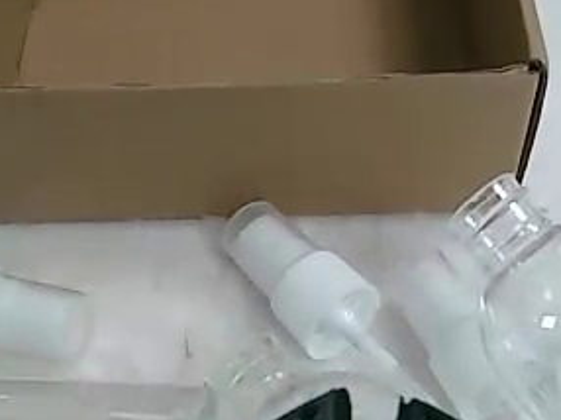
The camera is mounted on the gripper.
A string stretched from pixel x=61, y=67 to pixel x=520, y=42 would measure 15.3 cm.
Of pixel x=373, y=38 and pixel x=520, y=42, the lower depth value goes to pixel x=520, y=42.
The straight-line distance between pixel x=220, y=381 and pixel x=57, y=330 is 4.3 cm.
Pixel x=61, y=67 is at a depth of 30.9 cm.
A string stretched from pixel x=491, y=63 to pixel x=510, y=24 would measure 2.3 cm.
